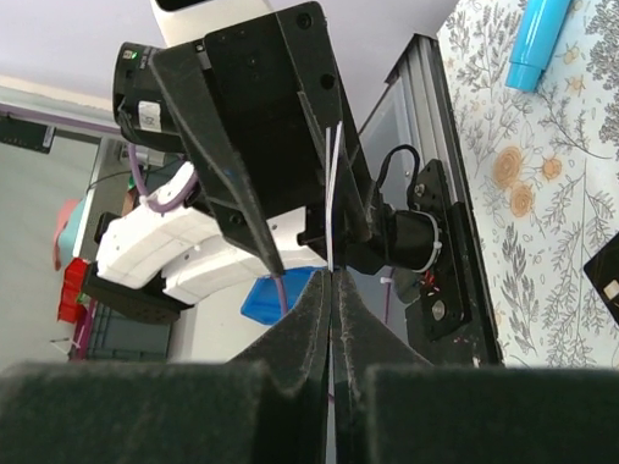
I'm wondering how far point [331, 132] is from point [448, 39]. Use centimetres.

43.6

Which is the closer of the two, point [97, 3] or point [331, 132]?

point [331, 132]

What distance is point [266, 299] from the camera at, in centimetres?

91.6

